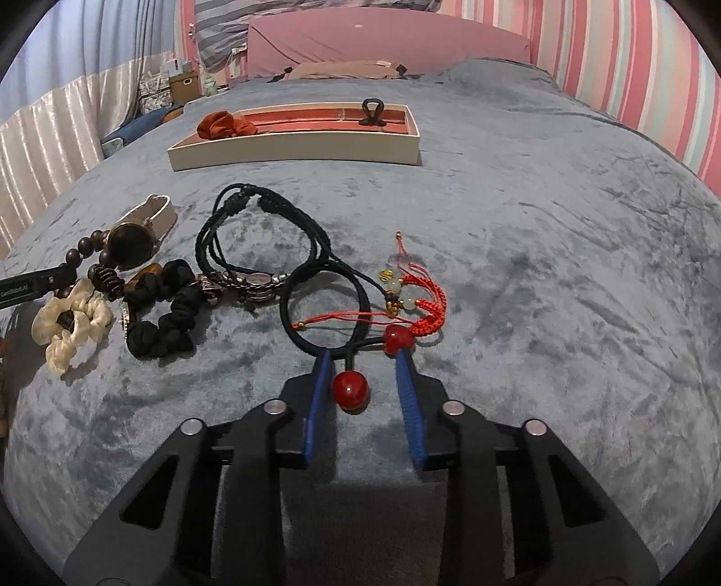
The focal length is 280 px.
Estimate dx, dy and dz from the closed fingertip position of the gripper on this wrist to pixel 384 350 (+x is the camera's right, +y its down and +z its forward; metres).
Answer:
(0.010, -0.006, 0.002)

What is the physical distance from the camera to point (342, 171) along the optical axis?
26.2 cm

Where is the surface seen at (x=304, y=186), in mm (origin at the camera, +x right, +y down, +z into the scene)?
(-50, -90, 235)

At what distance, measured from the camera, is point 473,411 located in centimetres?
7.3

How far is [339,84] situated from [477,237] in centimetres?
105.6

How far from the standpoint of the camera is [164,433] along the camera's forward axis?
0.089 meters

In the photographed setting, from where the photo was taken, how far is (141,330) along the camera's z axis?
0.358ft

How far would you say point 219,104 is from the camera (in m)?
0.745

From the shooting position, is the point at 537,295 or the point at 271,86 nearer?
the point at 537,295

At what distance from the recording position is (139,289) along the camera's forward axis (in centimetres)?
13.5

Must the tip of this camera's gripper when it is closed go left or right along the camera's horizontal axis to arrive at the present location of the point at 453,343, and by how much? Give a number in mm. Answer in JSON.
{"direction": "right", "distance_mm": 46}

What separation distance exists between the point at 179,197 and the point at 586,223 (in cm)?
42.9

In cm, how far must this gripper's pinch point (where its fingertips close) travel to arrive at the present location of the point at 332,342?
1.8

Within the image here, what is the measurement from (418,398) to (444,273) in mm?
101

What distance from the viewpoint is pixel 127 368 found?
4.25 inches

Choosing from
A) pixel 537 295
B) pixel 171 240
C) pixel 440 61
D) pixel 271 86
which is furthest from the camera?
pixel 440 61

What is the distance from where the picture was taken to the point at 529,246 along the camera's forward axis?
0.189 m

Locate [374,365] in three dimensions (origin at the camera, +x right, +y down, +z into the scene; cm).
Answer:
(0.6, 3.6, 12.6)

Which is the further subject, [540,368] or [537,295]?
[537,295]

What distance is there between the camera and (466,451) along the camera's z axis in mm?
58

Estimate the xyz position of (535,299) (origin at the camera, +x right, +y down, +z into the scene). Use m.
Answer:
(0.113, 0.008, 0.156)

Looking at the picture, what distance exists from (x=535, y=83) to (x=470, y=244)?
1.586m

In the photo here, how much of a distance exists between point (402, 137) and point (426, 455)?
287 millimetres

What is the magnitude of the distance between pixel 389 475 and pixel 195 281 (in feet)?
0.445

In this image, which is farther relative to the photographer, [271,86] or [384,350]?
[271,86]

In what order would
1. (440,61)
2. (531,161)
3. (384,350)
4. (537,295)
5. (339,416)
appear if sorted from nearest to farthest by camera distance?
1. (339,416)
2. (384,350)
3. (537,295)
4. (531,161)
5. (440,61)

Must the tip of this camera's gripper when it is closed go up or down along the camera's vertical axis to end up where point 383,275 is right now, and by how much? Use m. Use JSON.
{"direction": "up", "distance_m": 0.044}
